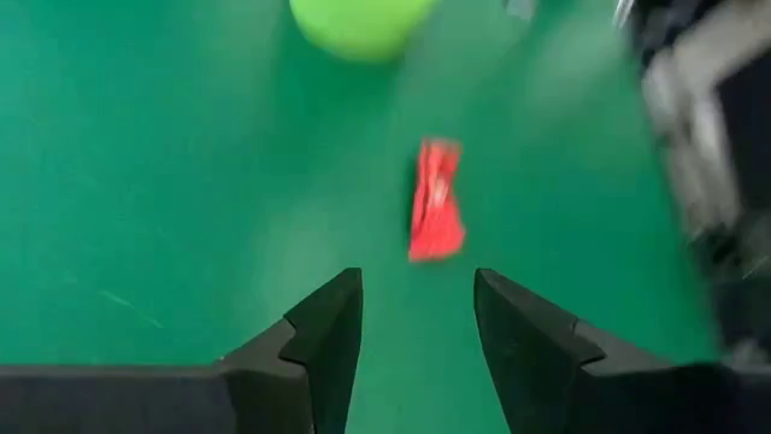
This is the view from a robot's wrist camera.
To place the lime bucket at (359, 19) at the red candy, would a person move it down or up in the picture?
Answer:
down
Is the lime bucket at (359, 19) to the left or right of the gripper in the image?
Answer:
left
What's the sideways direction that gets the gripper clear of the red candy?
Answer:
left
